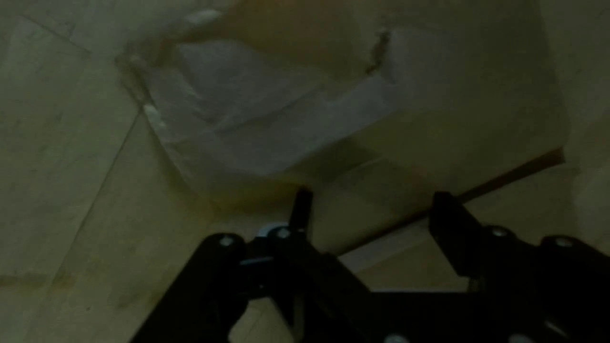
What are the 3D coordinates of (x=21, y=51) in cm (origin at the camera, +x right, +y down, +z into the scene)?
(-10.1, -4.3, 12.3)

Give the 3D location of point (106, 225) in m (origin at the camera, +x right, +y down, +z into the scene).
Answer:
(-0.086, 0.023, 0.151)

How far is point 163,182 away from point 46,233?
0.05m

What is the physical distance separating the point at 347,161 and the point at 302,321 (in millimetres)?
76

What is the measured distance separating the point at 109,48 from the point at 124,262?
0.302 ft

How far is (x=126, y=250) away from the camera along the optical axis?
15.6 cm

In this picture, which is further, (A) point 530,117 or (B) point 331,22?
(A) point 530,117

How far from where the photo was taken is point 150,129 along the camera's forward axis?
0.14 metres

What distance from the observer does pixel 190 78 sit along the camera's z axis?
0.439ft

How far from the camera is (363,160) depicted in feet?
0.53

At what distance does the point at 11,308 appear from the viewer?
15.7 cm

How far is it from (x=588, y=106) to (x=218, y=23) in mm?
175

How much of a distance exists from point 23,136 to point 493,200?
21.0 centimetres

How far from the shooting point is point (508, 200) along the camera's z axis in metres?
0.18

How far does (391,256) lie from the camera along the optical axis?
0.18m

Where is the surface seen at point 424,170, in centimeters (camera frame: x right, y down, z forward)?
(5.6, -0.1, 16.7)

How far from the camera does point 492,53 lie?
0.15 metres

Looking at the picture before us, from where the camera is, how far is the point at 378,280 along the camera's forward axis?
0.19 metres

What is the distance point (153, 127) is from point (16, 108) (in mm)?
48

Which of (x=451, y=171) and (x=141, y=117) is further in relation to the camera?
(x=451, y=171)

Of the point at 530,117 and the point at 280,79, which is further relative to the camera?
the point at 530,117
